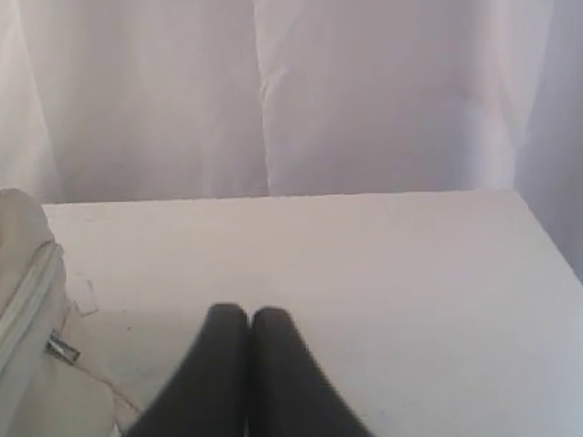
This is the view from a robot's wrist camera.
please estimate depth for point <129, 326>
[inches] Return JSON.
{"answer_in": 22.6}
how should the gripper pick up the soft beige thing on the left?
gently pinch a fold
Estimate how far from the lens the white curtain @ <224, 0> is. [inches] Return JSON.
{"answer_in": 27.8}
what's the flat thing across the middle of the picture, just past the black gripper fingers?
a white tabletop
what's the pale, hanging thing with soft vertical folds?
a curtain
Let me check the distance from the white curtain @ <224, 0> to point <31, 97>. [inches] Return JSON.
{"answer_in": 9.3}
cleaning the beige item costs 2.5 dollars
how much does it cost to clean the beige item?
2.5 dollars
